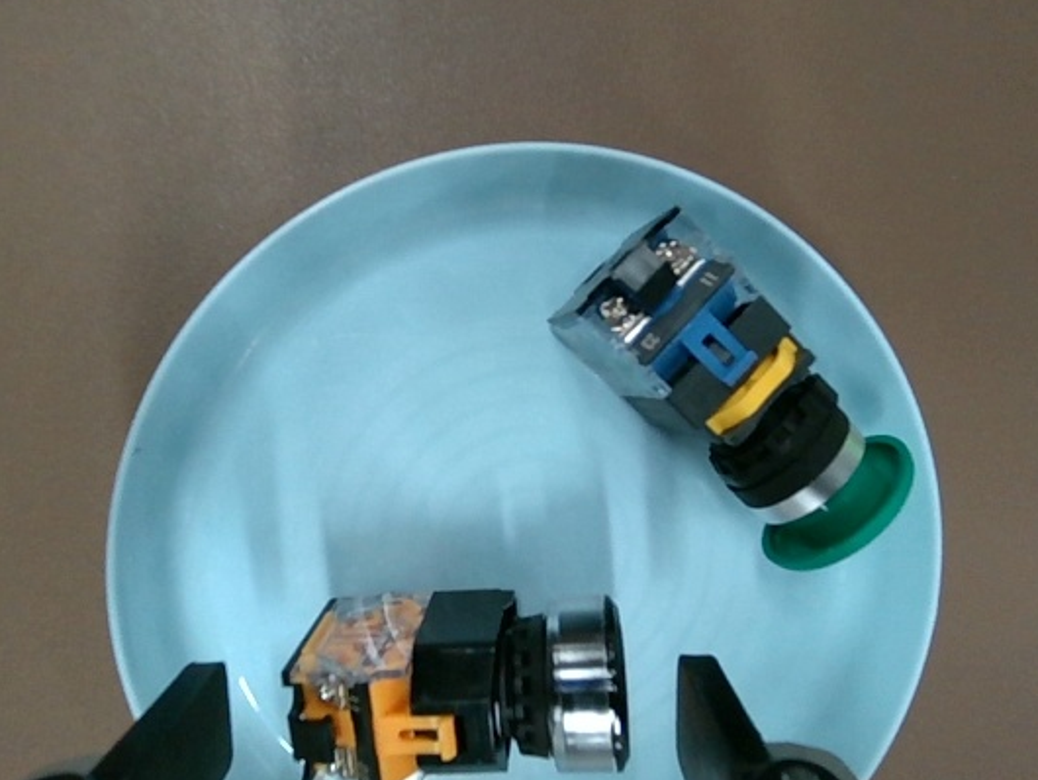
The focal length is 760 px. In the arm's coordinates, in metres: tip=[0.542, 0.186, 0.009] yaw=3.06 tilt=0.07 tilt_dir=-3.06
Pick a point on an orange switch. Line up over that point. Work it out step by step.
Orange switch: pixel (431, 694)
Where the gripper would land: (457, 675)
Offset right in the picture ≈ -0.004 m
Offset up in the picture ≈ 0.006 m (measured parallel to the ground, though from here the point appears below the landing spot)
Picture right, in the arm's axes = (cos(yaw), sin(yaw)) = (cos(3.06), sin(3.06)) = (-0.997, 0.082)
Picture up, in the arm's axes = (-sin(yaw), cos(yaw)) = (-0.082, -0.997)
Move = offset right × picture right + offset up × picture up = -0.004 × (-0.997, 0.082) + 0.006 × (-0.082, -0.997) = (0.003, -0.006) m
Target = tip + move = (0.542, 0.186) + (0.003, -0.006) = (0.545, 0.180) m
Distance to move = √(0.003² + (-0.006)²) = 0.007 m
Already lined up (within 0.02 m)? 0.007 < 0.02, so yes
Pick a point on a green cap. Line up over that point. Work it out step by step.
Green cap: pixel (856, 516)
Where the gripper would land: (457, 675)
Offset right in the picture ≈ 0.084 m
Offset up in the picture ≈ 0.035 m
Picture right, in the arm's axes = (cos(yaw), sin(yaw)) = (cos(3.06), sin(3.06)) = (-0.997, 0.082)
Picture up, in the arm's axes = (-sin(yaw), cos(yaw)) = (-0.082, -0.997)
Move = offset right × picture right + offset up × picture up = 0.084 × (-0.997, 0.082) + 0.035 × (-0.082, -0.997) = (-0.087, -0.028) m
Target = tip + move = (0.542, 0.186) + (-0.087, -0.028) = (0.455, 0.158) m
Distance to move = √((-0.087)² + (-0.028)²) = 0.091 m
Already lined up (within 0.02 m)? 0.091 ≥ 0.02, so no
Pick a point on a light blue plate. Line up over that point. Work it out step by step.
Light blue plate: pixel (284, 400)
Where the gripper would land: (457, 675)
Offset right in the picture ≈ -0.038 m
Offset up in the picture ≈ 0.059 m
Picture right, in the arm's axes = (cos(yaw), sin(yaw)) = (cos(3.06), sin(3.06)) = (-0.997, 0.082)
Picture up, in the arm's axes = (-sin(yaw), cos(yaw)) = (-0.082, -0.997)
Move = offset right × picture right + offset up × picture up = -0.038 × (-0.997, 0.082) + 0.059 × (-0.082, -0.997) = (0.033, -0.062) m
Target = tip + move = (0.542, 0.186) + (0.033, -0.062) = (0.575, 0.124) m
Distance to move = √(0.033² + (-0.062)²) = 0.070 m
Already lined up (within 0.02 m)? 0.070 ≥ 0.02, so no
